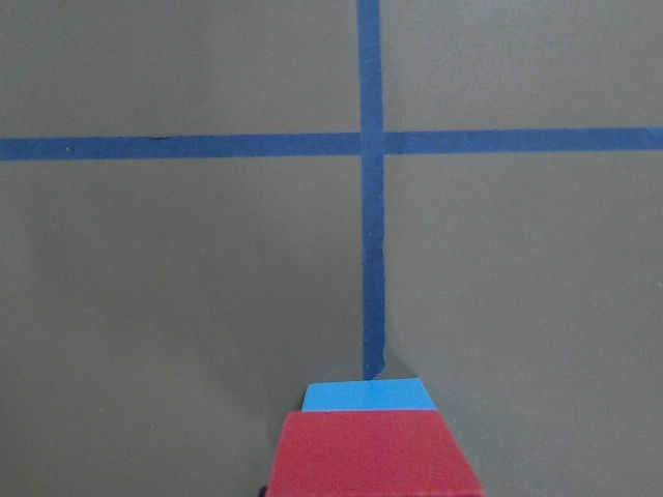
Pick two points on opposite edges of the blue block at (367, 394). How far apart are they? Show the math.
True span ≈ 5.0 cm
Opposite edges: (304, 396), (428, 393)
Span in the image = √((428 - 304)² + (396 - 393)²) = 124 px
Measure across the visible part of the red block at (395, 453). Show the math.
True span ≈ 5.2 cm
Opposite edges: (277, 453), (462, 453)
Span in the image = 462 - 277 = 185 px
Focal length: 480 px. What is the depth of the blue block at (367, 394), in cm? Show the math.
Depth = focal length × true span / span in the image = 480 × 5.0 / 124 = 19.4 cm
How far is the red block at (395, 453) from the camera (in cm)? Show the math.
Depth = focal length × true span / span in the image = 480 × 5.2 / 185 = 13.5 cm
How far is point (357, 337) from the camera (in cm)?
21.4
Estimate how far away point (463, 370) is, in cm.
21.4
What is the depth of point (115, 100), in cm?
21.3
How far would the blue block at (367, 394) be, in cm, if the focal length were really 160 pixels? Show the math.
Depth = focal length × true span / span in the image = 160 × 5.0 / 124 = 6.5 cm
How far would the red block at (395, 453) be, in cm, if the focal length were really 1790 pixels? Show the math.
Depth = focal length × true span / span in the image = 1790 × 5.2 / 185 = 50.3 cm
